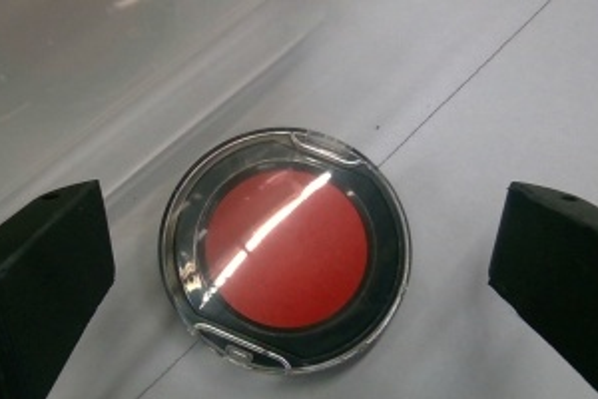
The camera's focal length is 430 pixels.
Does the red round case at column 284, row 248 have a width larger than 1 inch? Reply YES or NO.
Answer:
YES
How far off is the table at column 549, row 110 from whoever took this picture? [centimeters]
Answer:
Roughly 13.0 centimeters
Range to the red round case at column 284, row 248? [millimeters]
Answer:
Roughly 109 millimeters
